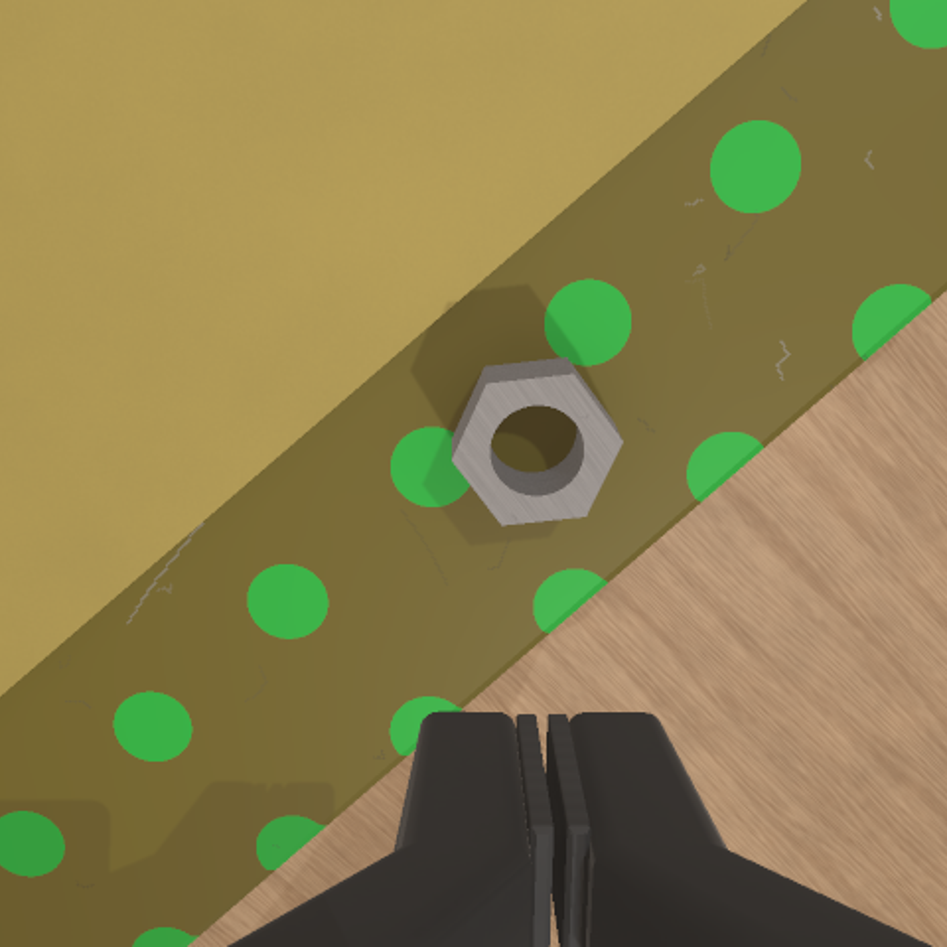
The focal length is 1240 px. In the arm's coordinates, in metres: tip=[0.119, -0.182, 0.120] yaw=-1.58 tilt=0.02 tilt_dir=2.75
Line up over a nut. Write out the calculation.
Nut: at (551, 484)
Spot straight below the gripper: (499, 459)
Error right in the picture ≈ 0.009 m
Error up in the picture ≈ -0.002 m
Picture right, in the arm's axes = (cos(yaw), sin(yaw)) = (cos(-1.58), sin(-1.58)) = (-0.009, -1.000)
Picture up, in the arm's axes = (-sin(yaw), cos(yaw)) = (1.000, -0.009)
Move = error right * picture right + error up * picture up = 0.009 * (-0.009, -1.000) + (-0.002) * (1.000, -0.009) = (-0.002, -0.009) m
Target = tip + move = (0.119, -0.182) + (-0.002, -0.009) = (0.117, -0.191) m
Distance to move = sqrt((-0.002)^2 + (-0.009)^2) = 0.009 m
Already lined up (within 0.02 m)? 0.009 < 0.02, so yes
